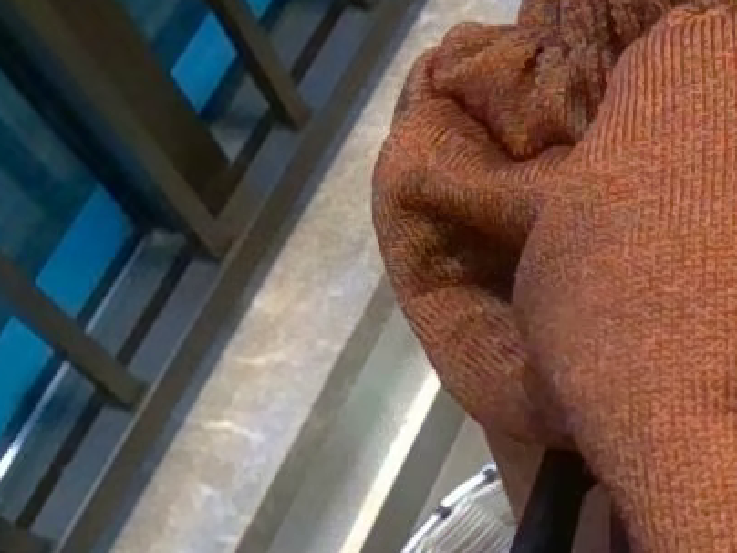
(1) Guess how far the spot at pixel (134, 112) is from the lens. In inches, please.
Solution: 34.5 inches
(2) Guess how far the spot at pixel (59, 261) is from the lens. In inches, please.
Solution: 35.5 inches
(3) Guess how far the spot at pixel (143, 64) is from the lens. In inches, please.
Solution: 34.5 inches
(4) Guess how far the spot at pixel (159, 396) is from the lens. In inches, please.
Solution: 34.8 inches
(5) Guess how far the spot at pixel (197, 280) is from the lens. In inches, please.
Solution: 37.4 inches
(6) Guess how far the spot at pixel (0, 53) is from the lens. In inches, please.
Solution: 32.1 inches
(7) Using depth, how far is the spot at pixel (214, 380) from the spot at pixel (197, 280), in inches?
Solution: 3.0 inches
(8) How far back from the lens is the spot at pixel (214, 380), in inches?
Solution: 37.2 inches
